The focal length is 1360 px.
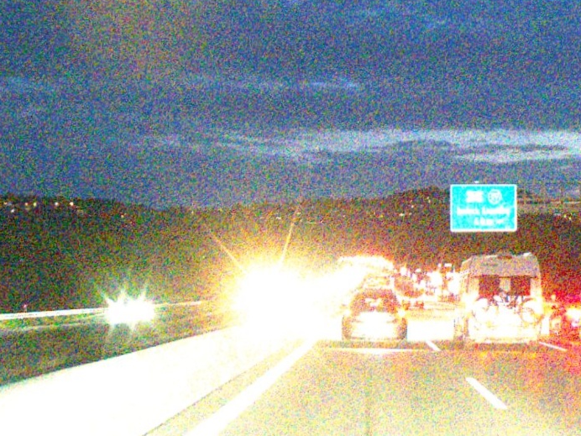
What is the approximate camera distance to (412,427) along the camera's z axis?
51.0 ft

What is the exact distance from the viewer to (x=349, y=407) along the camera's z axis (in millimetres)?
18094

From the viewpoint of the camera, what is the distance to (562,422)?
1626 centimetres

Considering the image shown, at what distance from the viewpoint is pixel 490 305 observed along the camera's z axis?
34.4m

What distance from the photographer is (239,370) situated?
78.8 feet

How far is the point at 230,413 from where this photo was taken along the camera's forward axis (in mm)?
17096

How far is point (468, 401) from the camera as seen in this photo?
753 inches

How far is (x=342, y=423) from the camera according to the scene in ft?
52.0

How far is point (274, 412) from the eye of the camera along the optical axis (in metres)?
17.2
